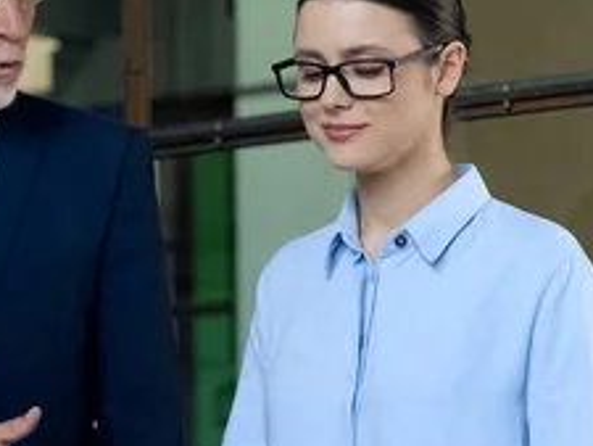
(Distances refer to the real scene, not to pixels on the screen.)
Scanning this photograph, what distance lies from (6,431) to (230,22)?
1.81 m

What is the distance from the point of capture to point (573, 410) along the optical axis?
206cm

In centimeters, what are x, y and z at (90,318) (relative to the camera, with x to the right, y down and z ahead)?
(-24, 11, 239)

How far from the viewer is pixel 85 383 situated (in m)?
2.40

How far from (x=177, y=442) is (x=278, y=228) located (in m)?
1.11

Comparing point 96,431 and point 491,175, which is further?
point 491,175

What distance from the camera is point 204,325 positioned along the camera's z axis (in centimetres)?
442

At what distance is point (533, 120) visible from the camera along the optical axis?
2.96 m

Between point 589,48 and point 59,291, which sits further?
point 589,48

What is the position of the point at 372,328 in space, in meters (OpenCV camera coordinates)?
(0.08, 0.11, 2.20)

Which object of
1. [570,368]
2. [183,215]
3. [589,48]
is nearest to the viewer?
[570,368]

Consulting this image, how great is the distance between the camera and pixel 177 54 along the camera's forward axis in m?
3.64

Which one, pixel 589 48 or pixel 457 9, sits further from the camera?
pixel 589 48

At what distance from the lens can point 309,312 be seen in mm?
2269

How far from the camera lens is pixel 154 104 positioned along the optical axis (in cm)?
346

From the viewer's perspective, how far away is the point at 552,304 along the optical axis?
2.12 metres

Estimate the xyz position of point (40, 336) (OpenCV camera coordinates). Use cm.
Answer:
(-30, 13, 234)

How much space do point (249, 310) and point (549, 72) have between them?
3.41ft

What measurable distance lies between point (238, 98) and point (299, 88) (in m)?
1.11

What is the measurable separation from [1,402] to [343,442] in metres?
0.42

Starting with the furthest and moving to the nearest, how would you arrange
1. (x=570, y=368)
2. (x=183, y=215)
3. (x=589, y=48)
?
(x=183, y=215) > (x=589, y=48) > (x=570, y=368)

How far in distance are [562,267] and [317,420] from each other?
0.31 metres

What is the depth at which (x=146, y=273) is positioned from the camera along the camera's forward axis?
240 cm
